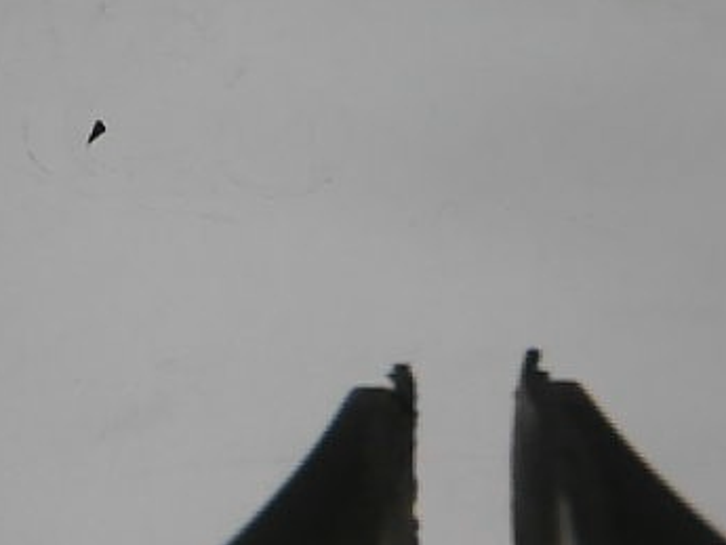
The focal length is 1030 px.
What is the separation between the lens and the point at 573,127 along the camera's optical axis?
1.252 feet

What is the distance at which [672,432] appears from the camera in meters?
0.326

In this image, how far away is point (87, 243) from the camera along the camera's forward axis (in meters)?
0.362

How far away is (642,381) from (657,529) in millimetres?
257

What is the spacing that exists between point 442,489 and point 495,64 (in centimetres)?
16.8

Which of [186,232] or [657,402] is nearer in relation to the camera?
[657,402]

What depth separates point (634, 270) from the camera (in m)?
0.353

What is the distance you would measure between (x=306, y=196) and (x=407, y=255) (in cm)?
4.3

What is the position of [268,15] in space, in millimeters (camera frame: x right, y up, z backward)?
(-37, 102, -409)

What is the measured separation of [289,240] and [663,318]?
0.431 feet

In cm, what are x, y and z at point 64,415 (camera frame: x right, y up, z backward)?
(-9.2, -4.4, -33.5)

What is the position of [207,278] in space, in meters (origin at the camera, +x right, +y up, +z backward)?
(-0.052, -0.002, -0.355)

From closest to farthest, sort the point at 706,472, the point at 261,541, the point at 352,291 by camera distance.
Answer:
the point at 261,541 → the point at 706,472 → the point at 352,291

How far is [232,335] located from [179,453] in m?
0.041

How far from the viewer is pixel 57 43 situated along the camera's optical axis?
0.404 m

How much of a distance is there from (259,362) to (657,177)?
0.517ft

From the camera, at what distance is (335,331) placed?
345mm

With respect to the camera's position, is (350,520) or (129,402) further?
(129,402)

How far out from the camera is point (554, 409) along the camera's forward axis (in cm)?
11.5

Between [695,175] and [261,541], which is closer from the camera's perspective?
[261,541]

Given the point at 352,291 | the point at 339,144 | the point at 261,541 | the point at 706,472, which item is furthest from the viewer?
the point at 339,144

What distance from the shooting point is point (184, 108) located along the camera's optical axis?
1.274 feet

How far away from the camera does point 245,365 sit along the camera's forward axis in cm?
34.1
